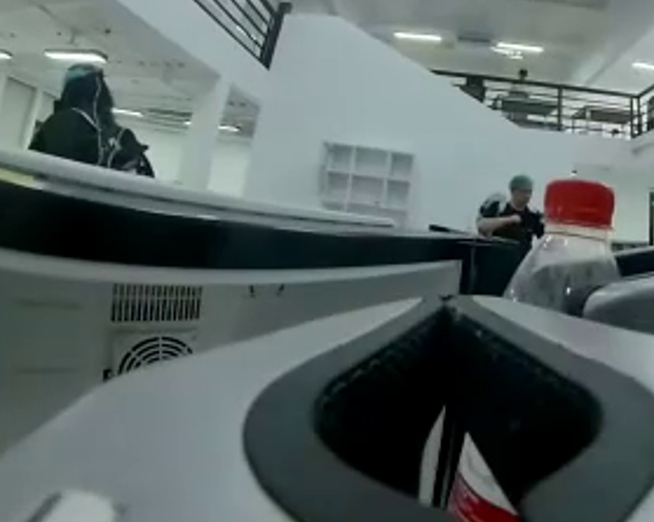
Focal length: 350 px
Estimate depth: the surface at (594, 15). roughly 440.0cm
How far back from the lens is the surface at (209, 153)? roughly 377.5cm
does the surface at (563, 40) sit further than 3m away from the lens yes
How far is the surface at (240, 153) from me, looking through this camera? roughly 635.5cm
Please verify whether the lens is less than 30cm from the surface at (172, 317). no
